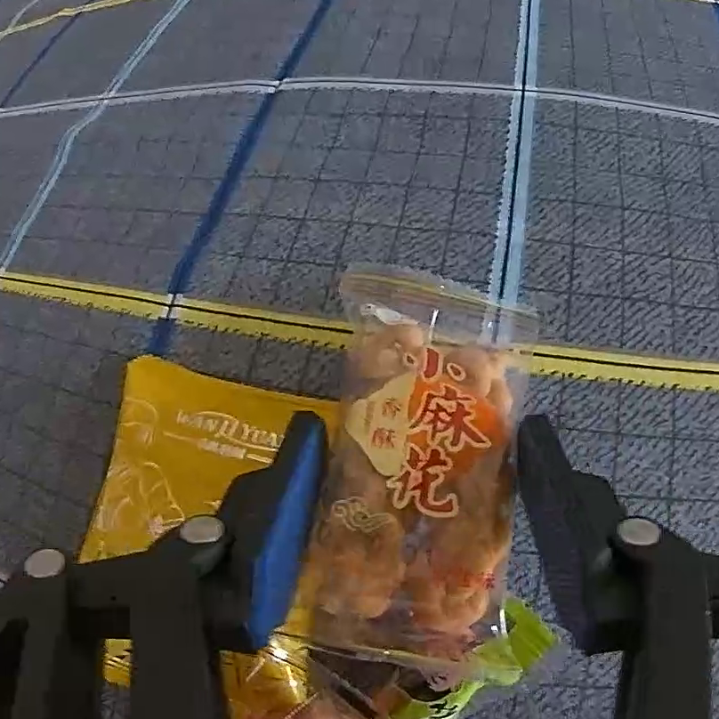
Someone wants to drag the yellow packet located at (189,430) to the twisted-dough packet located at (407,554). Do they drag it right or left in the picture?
Right
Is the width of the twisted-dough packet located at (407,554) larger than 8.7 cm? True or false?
False
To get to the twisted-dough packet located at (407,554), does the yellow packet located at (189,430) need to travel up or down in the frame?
Down
